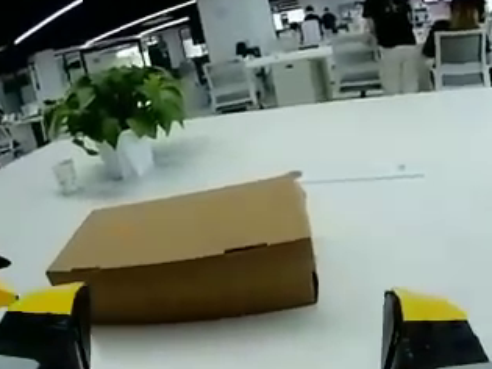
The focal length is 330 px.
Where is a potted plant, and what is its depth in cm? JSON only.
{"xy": [114, 110], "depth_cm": 75.6}
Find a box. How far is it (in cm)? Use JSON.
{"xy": [214, 252], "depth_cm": 29.7}
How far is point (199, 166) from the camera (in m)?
0.813
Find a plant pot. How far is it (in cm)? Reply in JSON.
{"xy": [131, 158], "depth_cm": 84.4}
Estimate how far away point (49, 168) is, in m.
1.175
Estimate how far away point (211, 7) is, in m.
5.570
